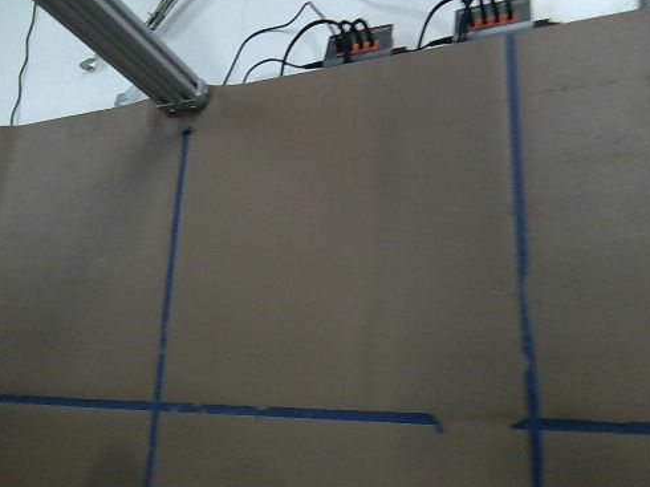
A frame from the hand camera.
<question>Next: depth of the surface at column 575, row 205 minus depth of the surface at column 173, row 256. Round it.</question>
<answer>About -15 cm</answer>
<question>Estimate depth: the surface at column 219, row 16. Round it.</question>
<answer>About 99 cm</answer>
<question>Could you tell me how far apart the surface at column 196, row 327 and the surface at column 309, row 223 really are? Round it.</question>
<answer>About 17 cm</answer>
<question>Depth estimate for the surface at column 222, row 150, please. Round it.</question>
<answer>About 71 cm</answer>
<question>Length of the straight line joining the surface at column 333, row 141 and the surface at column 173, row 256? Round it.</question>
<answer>About 22 cm</answer>
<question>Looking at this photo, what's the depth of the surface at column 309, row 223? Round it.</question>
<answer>About 64 cm</answer>
